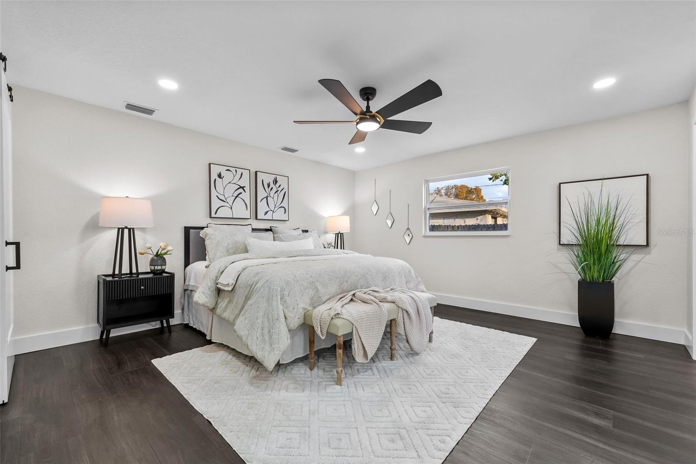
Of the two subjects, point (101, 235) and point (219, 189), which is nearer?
point (101, 235)

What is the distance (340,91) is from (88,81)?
2.31 metres

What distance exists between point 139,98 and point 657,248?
219 inches

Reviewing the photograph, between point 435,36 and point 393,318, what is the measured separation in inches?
84.1

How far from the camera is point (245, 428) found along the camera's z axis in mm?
1757

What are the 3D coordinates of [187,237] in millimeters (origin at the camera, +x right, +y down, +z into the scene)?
(-2026, 66, 3957)

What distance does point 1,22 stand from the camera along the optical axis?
79.7 inches

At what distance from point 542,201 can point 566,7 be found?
8.85ft

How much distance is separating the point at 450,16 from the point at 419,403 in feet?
8.07

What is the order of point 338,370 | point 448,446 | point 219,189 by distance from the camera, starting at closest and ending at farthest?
point 448,446
point 338,370
point 219,189

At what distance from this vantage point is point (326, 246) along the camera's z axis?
5449 millimetres

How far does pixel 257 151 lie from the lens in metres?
4.78

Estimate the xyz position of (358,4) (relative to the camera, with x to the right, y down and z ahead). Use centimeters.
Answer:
(6, -136, 187)

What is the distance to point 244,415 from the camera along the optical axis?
188 centimetres

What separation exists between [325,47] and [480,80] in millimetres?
1396

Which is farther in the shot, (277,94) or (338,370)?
(277,94)

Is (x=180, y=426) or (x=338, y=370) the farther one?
(x=338, y=370)

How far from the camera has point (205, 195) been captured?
4188mm

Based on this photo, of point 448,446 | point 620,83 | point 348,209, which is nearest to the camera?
point 448,446

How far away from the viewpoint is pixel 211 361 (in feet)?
8.75

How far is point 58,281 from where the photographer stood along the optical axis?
10.1 ft

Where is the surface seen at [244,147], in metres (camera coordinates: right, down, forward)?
(-1.53, -1.25, 4.62)

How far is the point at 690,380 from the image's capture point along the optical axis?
2.35m
